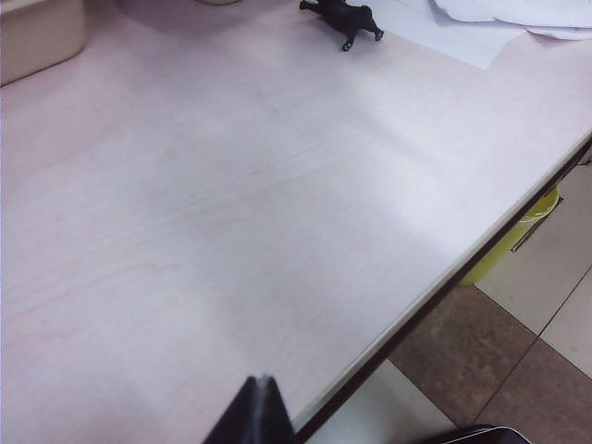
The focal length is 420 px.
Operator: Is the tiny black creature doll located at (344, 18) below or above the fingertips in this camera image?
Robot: above
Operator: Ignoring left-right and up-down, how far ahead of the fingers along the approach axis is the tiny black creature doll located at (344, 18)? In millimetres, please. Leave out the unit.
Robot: 265
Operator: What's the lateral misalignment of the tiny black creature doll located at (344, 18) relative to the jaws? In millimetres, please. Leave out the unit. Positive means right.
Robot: +35
